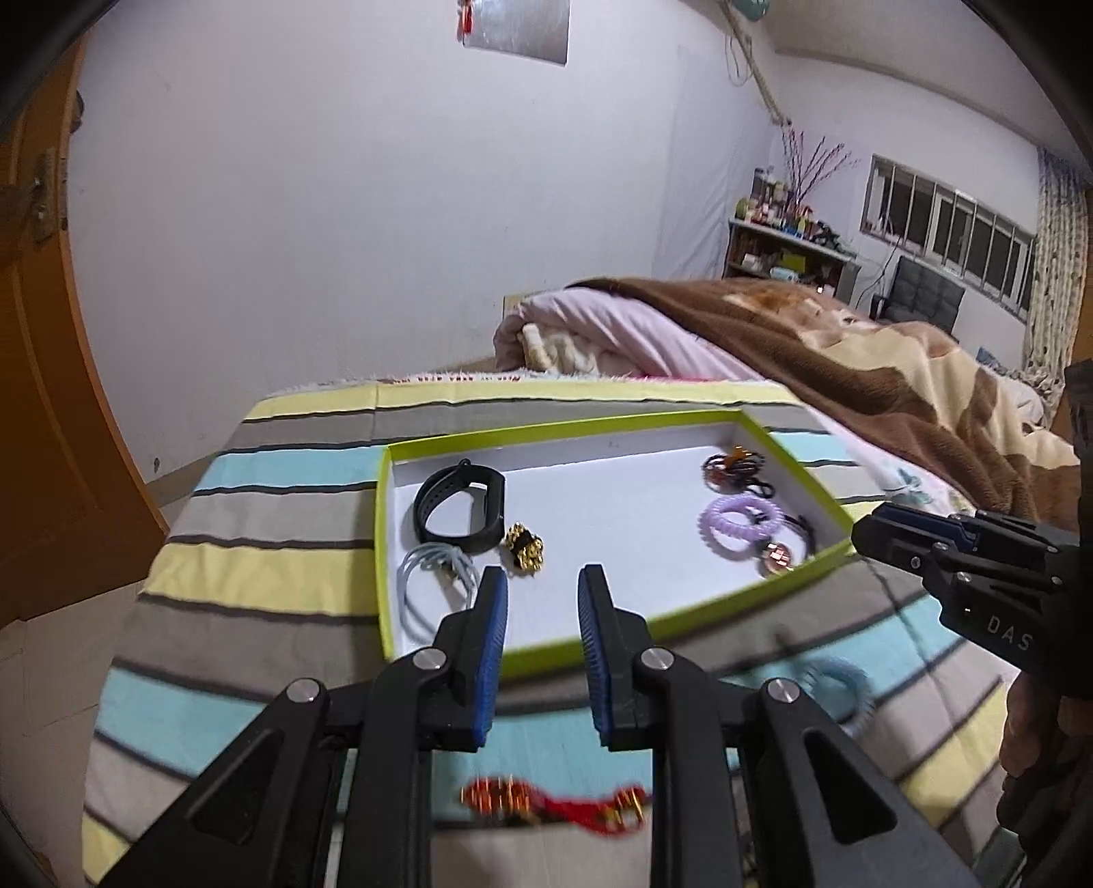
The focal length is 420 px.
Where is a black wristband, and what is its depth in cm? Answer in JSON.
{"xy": [453, 479], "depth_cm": 25.7}
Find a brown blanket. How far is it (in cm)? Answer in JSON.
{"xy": [882, 377], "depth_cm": 53.7}
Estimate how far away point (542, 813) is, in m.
0.122
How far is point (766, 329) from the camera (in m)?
0.650
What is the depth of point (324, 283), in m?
0.955
